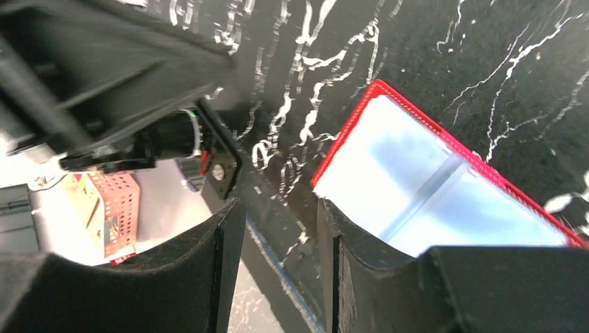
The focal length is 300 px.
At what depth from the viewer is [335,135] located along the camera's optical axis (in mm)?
240

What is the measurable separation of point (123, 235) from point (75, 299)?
78.9cm

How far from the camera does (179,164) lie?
47.8cm

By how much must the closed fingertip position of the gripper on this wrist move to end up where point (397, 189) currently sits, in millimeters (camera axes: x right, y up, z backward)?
(75, 5, -47)

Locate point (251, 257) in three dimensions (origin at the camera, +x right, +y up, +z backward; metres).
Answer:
(-0.052, -0.105, -0.358)

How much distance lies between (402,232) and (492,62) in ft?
0.366

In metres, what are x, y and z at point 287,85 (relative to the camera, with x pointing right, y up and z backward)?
(-0.007, 0.076, -0.272)

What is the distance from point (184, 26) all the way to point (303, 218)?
30.7cm

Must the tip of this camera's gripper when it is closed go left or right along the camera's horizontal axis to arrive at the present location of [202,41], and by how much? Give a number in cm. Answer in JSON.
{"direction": "left", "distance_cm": 4.0}

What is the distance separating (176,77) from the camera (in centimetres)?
15.2

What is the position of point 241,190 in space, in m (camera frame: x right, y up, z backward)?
(-0.064, -0.025, -0.361)

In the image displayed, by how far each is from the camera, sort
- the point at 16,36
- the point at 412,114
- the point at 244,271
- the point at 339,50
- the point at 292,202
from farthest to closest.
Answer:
the point at 244,271, the point at 292,202, the point at 339,50, the point at 412,114, the point at 16,36

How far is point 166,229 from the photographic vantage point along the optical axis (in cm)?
58.0

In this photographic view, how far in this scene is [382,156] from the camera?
0.657 ft

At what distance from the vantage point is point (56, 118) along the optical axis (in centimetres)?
13.5

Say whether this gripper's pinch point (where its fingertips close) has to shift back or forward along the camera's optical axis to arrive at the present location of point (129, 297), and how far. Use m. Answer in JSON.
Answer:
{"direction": "back", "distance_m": 0.101}

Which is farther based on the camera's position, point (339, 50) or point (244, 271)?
point (244, 271)

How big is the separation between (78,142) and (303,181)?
174 mm

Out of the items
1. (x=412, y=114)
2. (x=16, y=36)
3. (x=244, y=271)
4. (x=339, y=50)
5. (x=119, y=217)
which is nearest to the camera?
(x=16, y=36)

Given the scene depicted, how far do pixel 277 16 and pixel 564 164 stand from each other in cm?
23.4

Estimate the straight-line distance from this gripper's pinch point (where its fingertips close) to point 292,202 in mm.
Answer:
142

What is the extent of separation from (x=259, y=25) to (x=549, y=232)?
0.272 m

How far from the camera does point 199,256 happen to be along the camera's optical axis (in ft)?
0.256

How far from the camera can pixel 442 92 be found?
17.7cm

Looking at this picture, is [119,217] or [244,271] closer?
[244,271]

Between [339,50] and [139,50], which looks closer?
[139,50]

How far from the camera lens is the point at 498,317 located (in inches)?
1.14
